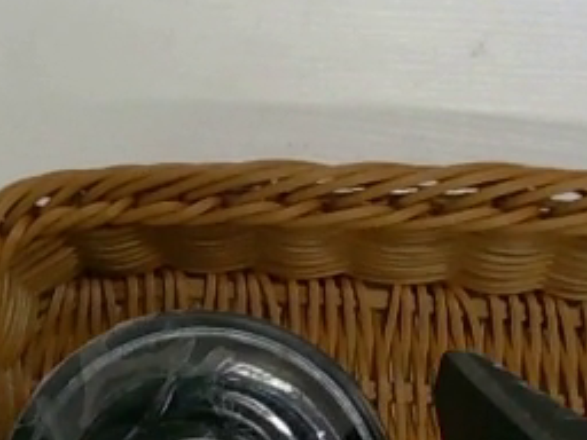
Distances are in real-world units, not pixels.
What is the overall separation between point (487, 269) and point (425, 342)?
3.0 centimetres

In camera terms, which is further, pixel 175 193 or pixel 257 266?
pixel 257 266

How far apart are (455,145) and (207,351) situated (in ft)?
0.596

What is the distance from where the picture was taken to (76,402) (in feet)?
0.437

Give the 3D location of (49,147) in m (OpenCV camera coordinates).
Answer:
(-0.079, -0.023, 0.286)

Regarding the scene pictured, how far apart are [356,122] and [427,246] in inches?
2.60

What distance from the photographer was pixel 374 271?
0.267 meters

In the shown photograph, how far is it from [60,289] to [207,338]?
0.442 ft

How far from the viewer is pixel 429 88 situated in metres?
0.305

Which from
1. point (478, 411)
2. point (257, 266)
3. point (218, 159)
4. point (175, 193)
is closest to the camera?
point (478, 411)

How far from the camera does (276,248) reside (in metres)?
0.249

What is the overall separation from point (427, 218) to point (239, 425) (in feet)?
0.365

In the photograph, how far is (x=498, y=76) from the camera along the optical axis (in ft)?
1.013

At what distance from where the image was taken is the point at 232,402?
135 millimetres

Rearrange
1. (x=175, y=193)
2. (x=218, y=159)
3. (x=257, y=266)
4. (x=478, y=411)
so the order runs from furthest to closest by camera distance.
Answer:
(x=218, y=159) > (x=257, y=266) > (x=175, y=193) > (x=478, y=411)

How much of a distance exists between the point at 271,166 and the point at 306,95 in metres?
0.078

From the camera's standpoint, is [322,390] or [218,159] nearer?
[322,390]

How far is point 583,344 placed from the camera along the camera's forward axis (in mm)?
280

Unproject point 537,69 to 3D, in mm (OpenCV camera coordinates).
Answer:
(82, -50, 311)

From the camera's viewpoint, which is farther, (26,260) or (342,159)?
(342,159)

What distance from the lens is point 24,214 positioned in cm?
21.9

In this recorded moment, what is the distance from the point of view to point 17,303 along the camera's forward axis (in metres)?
0.234

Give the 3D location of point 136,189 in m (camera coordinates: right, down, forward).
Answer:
(-0.039, -0.008, 0.223)
